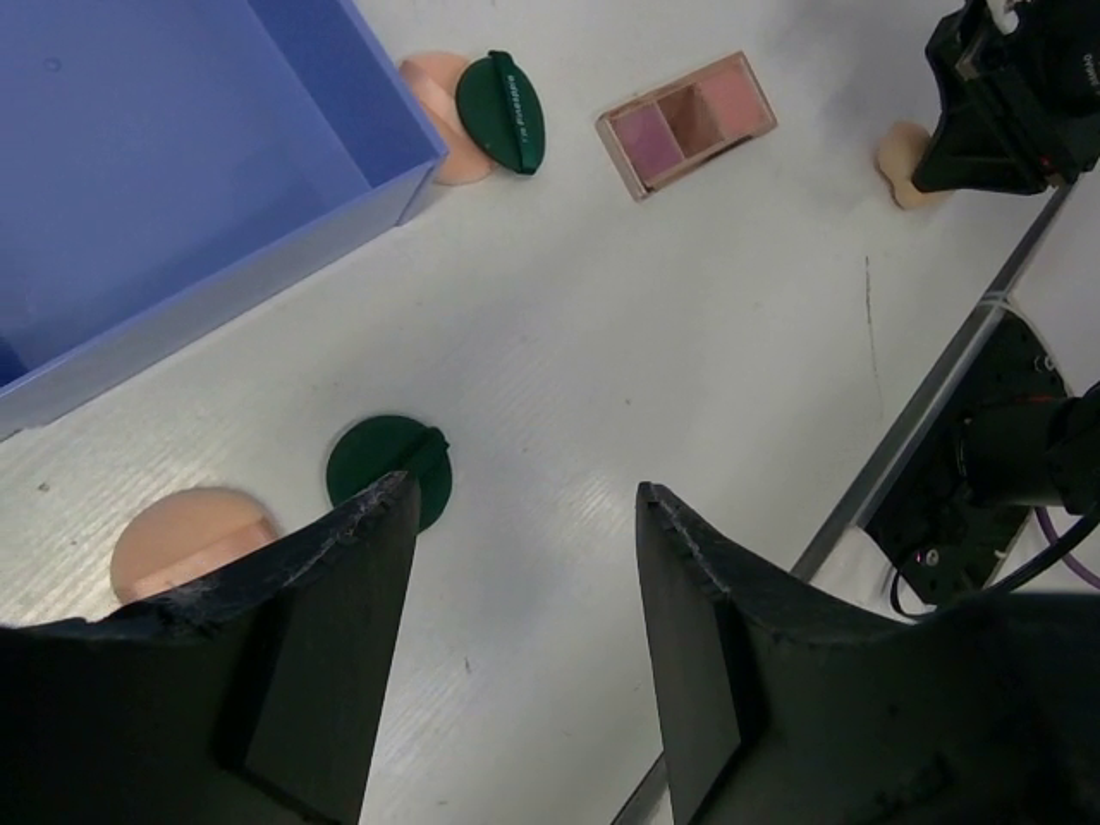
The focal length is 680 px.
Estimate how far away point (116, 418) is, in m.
0.253
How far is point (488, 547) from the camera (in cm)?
30.7
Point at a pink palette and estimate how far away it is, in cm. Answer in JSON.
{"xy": [681, 124], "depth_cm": 35.5}
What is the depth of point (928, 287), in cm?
43.3
